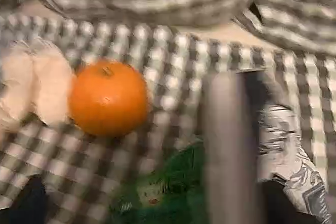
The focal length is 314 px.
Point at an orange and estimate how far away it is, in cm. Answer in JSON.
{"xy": [108, 98], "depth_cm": 19.5}
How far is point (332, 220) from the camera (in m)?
0.158
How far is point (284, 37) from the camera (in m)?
0.262
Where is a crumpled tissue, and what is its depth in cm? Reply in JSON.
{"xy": [34, 90], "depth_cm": 20.7}
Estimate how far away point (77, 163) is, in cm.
20.0
